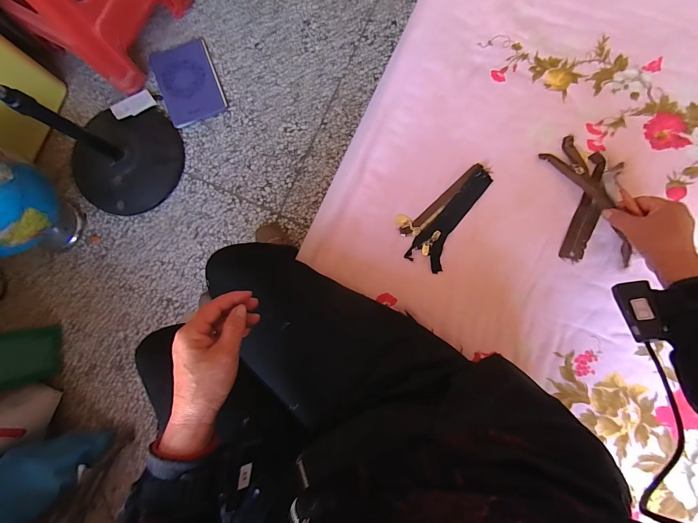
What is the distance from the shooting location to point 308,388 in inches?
16.38

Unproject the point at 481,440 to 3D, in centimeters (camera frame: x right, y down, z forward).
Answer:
(11.9, 16.0, 28.3)

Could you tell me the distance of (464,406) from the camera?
324mm

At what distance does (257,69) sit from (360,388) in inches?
41.30

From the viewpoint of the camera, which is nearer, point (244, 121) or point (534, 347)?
point (534, 347)

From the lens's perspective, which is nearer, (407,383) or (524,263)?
(407,383)

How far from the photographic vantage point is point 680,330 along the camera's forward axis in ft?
1.105

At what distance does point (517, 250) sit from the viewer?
49.0 centimetres

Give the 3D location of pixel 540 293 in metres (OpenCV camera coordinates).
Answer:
(0.293, 0.049, 0.485)

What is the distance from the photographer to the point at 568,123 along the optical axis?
1.623ft

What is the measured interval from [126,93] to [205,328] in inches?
43.68

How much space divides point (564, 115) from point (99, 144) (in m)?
1.157

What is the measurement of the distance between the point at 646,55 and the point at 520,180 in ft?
0.880

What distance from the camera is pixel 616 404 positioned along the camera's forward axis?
0.458 meters

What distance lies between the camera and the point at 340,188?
1.769ft

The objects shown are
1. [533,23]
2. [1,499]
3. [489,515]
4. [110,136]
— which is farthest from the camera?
[110,136]

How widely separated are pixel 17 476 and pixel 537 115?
48.53 inches

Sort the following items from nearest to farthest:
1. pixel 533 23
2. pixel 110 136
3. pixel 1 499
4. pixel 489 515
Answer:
pixel 489 515
pixel 533 23
pixel 1 499
pixel 110 136

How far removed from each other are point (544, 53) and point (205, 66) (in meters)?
0.976

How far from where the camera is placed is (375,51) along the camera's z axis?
1.008 meters

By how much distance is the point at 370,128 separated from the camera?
1.758ft

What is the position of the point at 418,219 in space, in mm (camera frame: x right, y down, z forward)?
(114, -70, 521)

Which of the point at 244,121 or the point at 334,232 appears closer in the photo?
the point at 334,232
